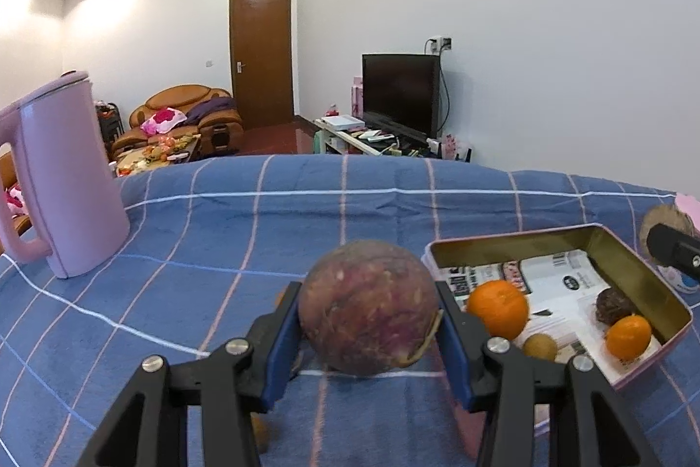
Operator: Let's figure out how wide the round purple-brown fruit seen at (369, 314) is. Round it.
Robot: I'd put it at 2 inches.
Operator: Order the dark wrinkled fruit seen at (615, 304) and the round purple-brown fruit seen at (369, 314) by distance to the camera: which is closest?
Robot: I'd say the round purple-brown fruit.
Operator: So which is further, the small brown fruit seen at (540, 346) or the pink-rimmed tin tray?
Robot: The pink-rimmed tin tray.
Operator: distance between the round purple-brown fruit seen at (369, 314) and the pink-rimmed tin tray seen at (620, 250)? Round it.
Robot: Around 11 inches.
